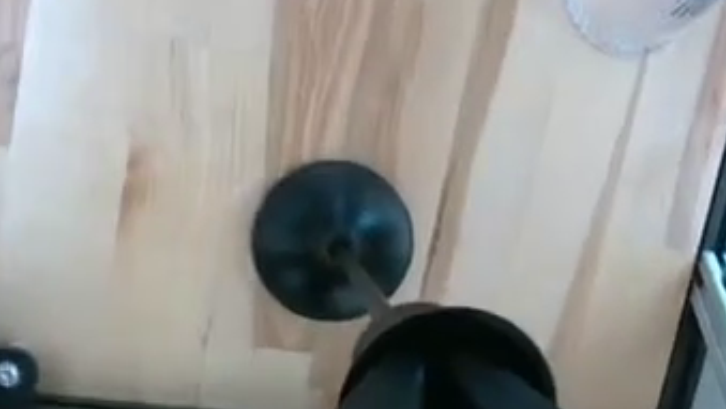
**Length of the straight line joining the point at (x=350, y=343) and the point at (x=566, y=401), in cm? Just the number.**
12.1

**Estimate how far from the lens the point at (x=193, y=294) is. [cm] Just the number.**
29.6

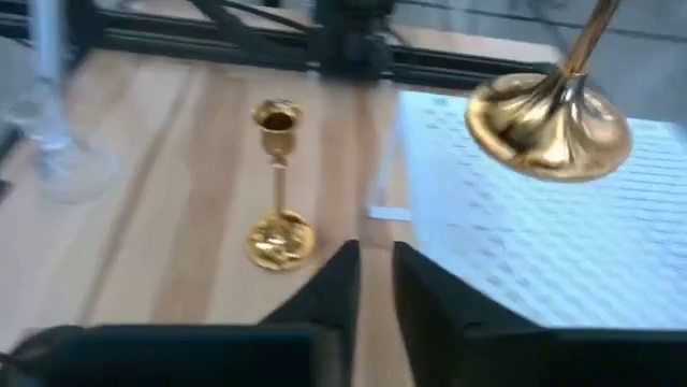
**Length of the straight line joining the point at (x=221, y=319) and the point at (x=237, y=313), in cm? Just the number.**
1.4

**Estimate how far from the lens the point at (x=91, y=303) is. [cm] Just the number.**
28.8

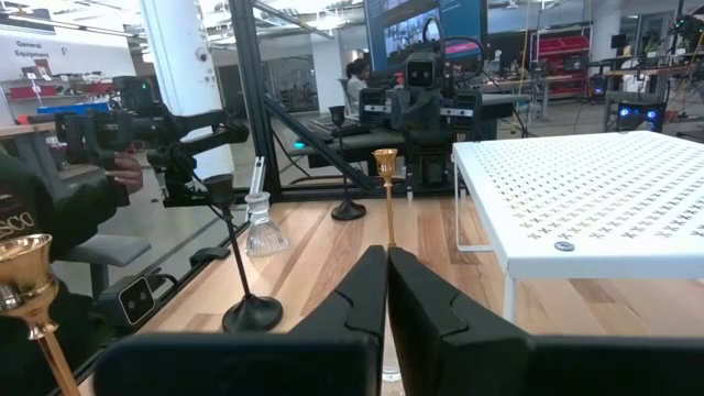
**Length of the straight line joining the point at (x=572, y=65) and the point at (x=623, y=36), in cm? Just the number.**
49.6

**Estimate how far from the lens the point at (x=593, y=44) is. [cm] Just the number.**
378.8

